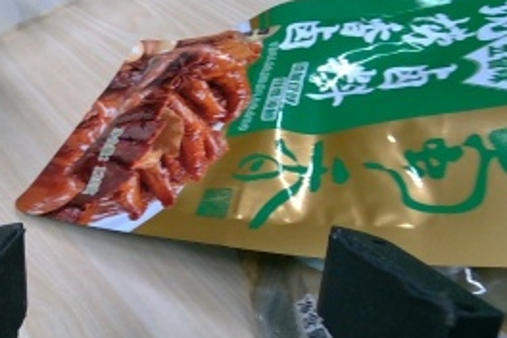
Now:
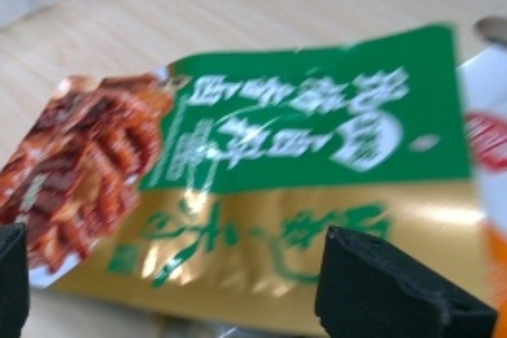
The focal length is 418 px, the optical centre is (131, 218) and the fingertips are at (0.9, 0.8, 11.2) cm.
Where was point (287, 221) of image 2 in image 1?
[412, 152]
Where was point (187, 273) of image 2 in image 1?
[290, 212]
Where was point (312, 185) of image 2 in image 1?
[441, 113]
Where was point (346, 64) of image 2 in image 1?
out of view
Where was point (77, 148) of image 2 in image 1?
[157, 100]
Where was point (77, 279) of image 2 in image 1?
[163, 223]
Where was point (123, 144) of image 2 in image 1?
[208, 94]
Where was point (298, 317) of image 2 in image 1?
[437, 250]
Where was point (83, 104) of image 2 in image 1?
[160, 62]
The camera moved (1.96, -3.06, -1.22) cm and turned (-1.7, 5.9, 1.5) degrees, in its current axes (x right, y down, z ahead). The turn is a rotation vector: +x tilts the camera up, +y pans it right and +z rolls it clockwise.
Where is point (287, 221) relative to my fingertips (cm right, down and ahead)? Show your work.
Match in image 1: (412, 152)
Lens distortion: small
With the camera's turn undone = (412, 152) rotated by (1.7, -5.9, -1.5) degrees = (353, 137)
Shift in y = 137 - 221 = -84 px
Pixels from centre = 137 - 218 = -81 px
Depth = (focal length * move down - pixels from centre * move ahead) / shift = (418 * (-3.06) - (-81) * (-1.22)) / (-84) = (-1279.08 - 98.82) / (-84) = -1377.9 / (-84) = 16.4 cm
Right of the camera = (x - centre x) * depth / focal length = (287 - 131) * 16.4 / 418 = 6.1 cm
Down from the camera = (y - centre y) * depth / focal length = (221 - 218) * 16.4 / 418 = 0.1 cm
From the fingertips = (right, down, depth) - fingertips = (6.1, 0.1, 16.4) - (0.9, 0.8, 11.2) = (5.2, -0.7, 5.2) cm
Between the fingers? no
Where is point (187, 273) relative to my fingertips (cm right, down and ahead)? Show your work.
Match in image 1: (290, 212)
Lens distortion: small
With the camera's turn undone = (290, 212) rotated by (1.7, -5.9, -1.5) degrees = (242, 196)
Shift in y = 196 - 273 = -77 px
Pixels from centre = 196 - 218 = -22 px
Depth = (focal length * move down - pixels from centre * move ahead) / shift = (418 * (-3.06) - (-22) * (-1.22)) / (-77) = (-1279.08 - 26.84) / (-77) = -1305.92 / (-77) = 17.0 cm
Right of the camera = (x - centre x) * depth / focal length = (187 - 131) * 17.0 / 418 = 2.3 cm
Down from the camera = (y - centre y) * depth / focal length = (273 - 218) * 17.0 / 418 = 2.2 cm
From the fingertips = (right, down, depth) - fingertips = (2.3, 2.2, 17.0) - (0.9, 0.8, 11.2) = (1.4, 1.4, 5.8) cm
Between the fingers? no
